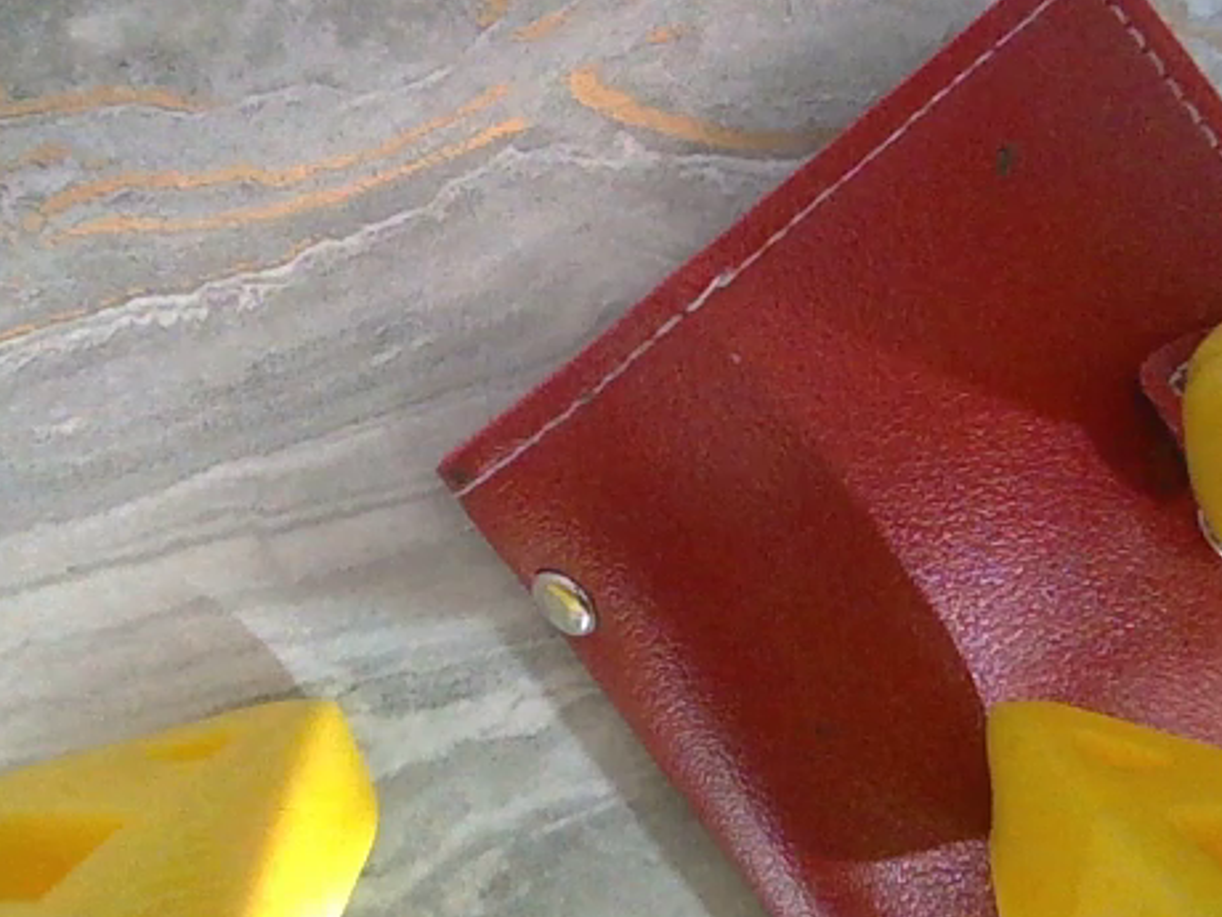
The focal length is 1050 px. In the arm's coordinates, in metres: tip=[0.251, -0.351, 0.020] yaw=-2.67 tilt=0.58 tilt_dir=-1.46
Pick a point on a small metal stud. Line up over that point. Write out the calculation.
Small metal stud: at (561, 602)
Going straight down, the gripper lands at: (652, 755)
Error right in the picture ≈ -0.008 m
Error up in the picture ≈ 0.014 m
Picture right, in the arm's axes = (cos(yaw), sin(yaw)) = (cos(-2.67), sin(-2.67)) = (-0.891, -0.454)
Picture up, in the arm's axes = (-sin(yaw), cos(yaw)) = (0.454, -0.891)
Move = error right × picture right + error up × picture up = -0.008 × (-0.891, -0.454) + 0.014 × (0.454, -0.891) = (0.013, -0.009) m
New position = tip + move = (0.251, -0.351) + (0.013, -0.009) = (0.264, -0.360) m
Distance to move = √(0.013² + (-0.009)²) = 0.016 m
Lined up before moving (within 0.02 m)? 0.016 < 0.02, so yes
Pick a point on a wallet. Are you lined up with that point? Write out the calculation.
Wallet: at (856, 493)
Going straight down, the gripper lands at: (652, 755)
Error right in the picture ≈ 0.018 m
Error up in the picture ≈ 0.024 m
Picture right, in the arm's axes = (cos(yaw), sin(yaw)) = (cos(-2.67), sin(-2.67)) = (-0.891, -0.454)
Picture up, in the arm's axes = (-sin(yaw), cos(yaw)) = (0.454, -0.891)
Move = error right × picture right + error up × picture up = 0.018 × (-0.891, -0.454) + 0.024 × (0.454, -0.891) = (-0.005, -0.030) m
New position = tip + move = (0.251, -0.351) + (-0.005, -0.030) = (0.246, -0.381) m
Distance to move = √((-0.005)² + (-0.030)²) = 0.030 m
Lined up (within 0.02 m)? 0.030 ≥ 0.02, so no
